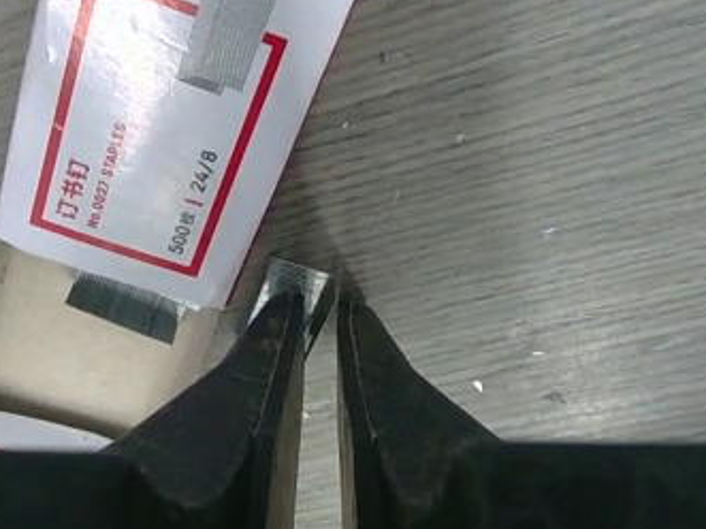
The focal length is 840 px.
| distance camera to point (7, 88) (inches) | 5.0 |
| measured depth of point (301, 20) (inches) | 4.2 |
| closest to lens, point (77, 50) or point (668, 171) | point (77, 50) |
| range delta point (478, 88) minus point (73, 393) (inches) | -1.5 |
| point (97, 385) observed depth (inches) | 6.4 |
